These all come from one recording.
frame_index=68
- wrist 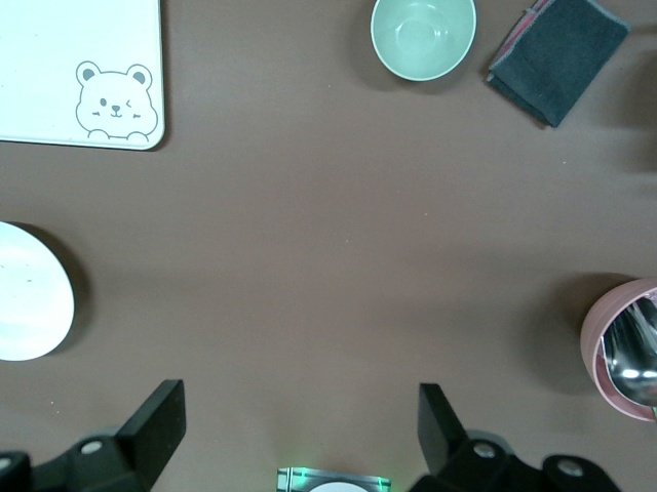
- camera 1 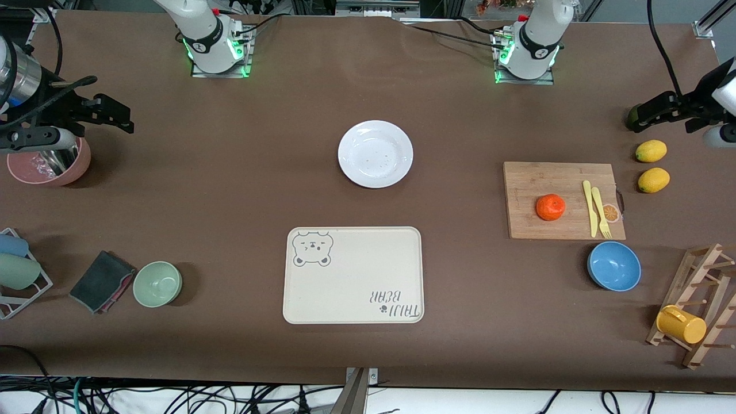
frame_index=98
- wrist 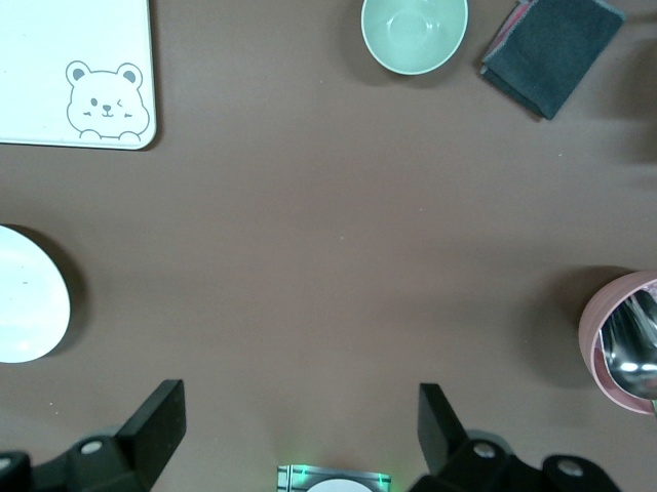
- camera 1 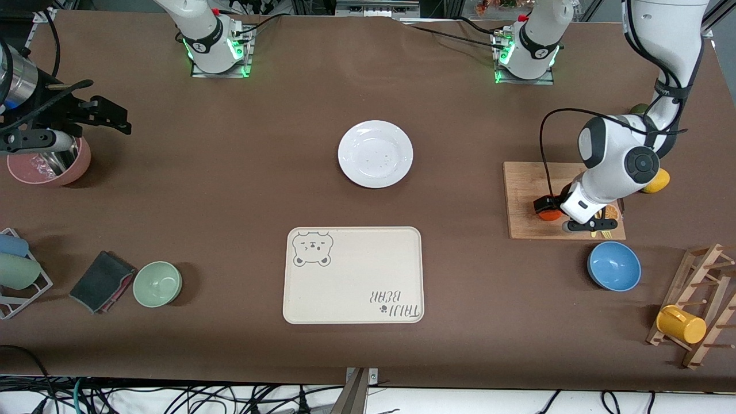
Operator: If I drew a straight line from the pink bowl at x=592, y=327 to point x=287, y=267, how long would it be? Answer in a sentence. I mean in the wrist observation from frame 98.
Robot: Measured point to point, the pink bowl at x=592, y=327 and point x=287, y=267 are 41.5cm apart.
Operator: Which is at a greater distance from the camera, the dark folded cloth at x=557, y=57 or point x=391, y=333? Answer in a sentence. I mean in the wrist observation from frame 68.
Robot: Between the dark folded cloth at x=557, y=57 and point x=391, y=333, the greater distance from the camera belongs to point x=391, y=333.
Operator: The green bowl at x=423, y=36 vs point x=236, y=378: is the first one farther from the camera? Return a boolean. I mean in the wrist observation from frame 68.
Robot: false
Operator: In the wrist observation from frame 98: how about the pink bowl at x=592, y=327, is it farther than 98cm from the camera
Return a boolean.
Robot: false
